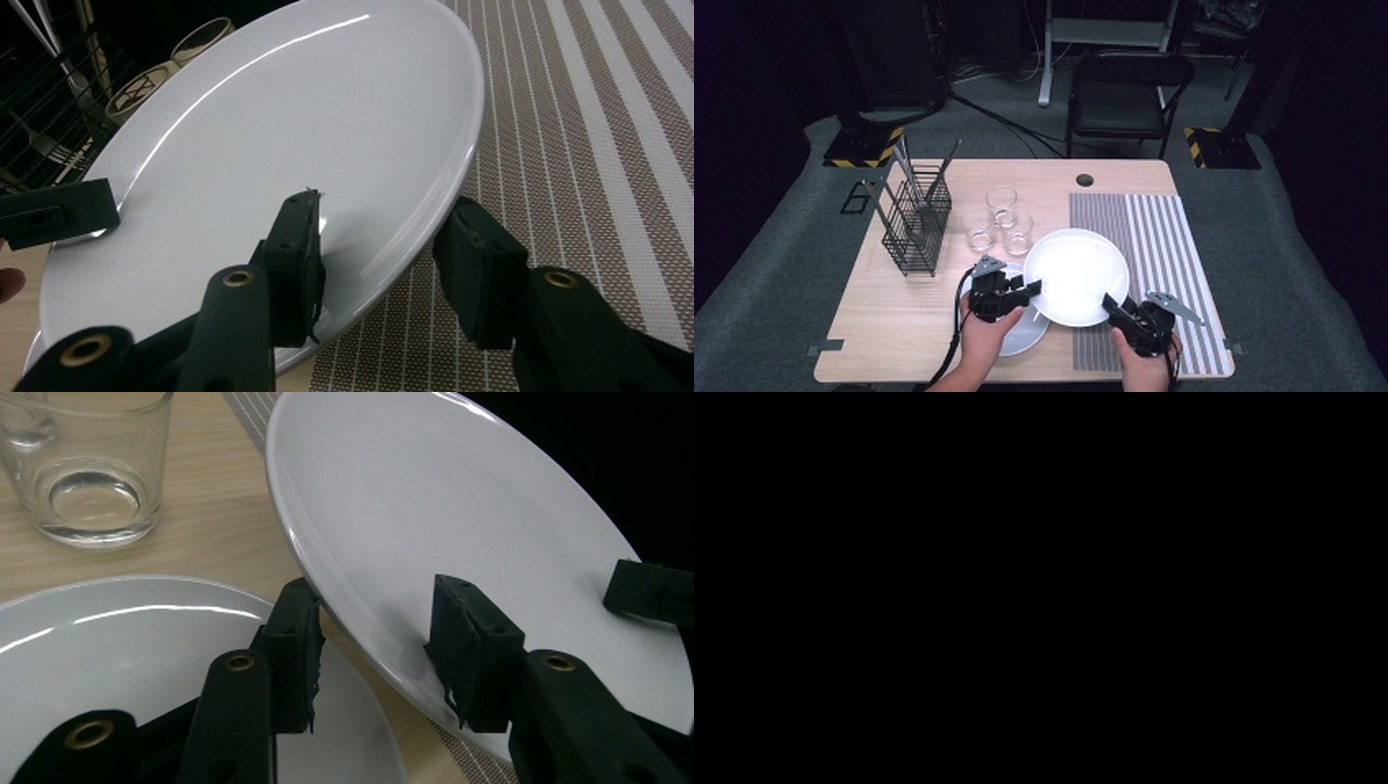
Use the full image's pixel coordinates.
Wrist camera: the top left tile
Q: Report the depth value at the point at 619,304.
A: About 0.155 m
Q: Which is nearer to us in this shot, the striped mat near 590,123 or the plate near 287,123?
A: The plate
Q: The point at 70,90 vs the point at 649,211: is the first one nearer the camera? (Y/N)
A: N
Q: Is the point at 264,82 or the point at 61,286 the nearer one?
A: The point at 61,286
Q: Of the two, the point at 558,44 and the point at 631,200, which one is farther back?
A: The point at 558,44
